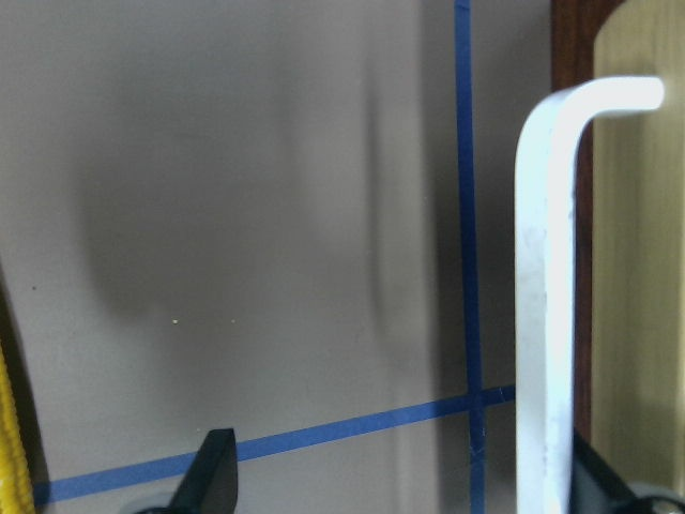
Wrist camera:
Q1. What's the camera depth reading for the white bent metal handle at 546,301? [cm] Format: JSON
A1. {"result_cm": 13.2}

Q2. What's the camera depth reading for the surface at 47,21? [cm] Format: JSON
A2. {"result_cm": 20.2}

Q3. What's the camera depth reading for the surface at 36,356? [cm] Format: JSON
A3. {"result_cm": 21.3}

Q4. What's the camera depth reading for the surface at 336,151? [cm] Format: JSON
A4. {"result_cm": 24.8}

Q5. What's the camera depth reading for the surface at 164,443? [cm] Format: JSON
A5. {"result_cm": 23.4}

